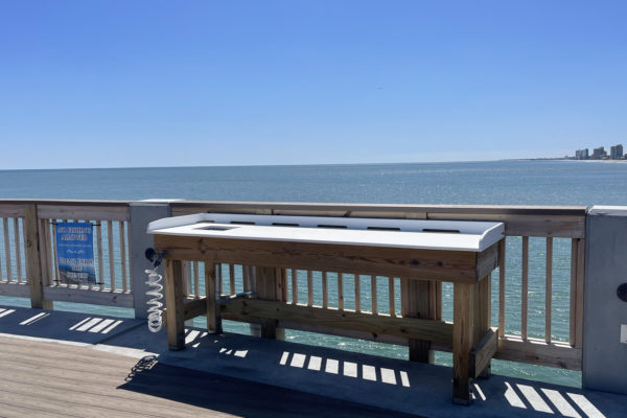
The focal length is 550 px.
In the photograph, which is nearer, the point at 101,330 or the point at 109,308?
the point at 101,330

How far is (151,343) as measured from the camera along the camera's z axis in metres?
4.19

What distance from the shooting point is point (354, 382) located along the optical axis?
3.40 meters

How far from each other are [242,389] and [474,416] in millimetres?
1331

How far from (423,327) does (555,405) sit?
88 centimetres

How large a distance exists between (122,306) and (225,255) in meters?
1.93

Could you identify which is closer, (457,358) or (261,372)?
(457,358)

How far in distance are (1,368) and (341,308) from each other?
231 cm

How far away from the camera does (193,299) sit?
471 centimetres

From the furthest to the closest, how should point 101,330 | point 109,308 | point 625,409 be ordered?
point 109,308, point 101,330, point 625,409

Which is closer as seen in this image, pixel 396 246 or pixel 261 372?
pixel 396 246

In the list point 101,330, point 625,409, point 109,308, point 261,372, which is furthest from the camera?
point 109,308

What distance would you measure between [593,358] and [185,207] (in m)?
3.19

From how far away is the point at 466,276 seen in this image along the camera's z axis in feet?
9.43

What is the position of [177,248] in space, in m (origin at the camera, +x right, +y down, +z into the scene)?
(-0.95, 0.27, 3.83)

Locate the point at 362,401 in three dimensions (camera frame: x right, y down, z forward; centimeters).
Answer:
(27, 109, 311)

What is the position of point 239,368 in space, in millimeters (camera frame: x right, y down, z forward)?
(-489, 1059, 3652)

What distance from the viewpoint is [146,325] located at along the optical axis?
15.4 feet

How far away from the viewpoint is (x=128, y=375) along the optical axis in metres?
3.50

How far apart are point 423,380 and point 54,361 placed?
8.17ft

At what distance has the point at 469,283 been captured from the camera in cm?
291

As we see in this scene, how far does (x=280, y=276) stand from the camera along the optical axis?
4242 mm

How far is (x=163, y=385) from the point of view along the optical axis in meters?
3.34
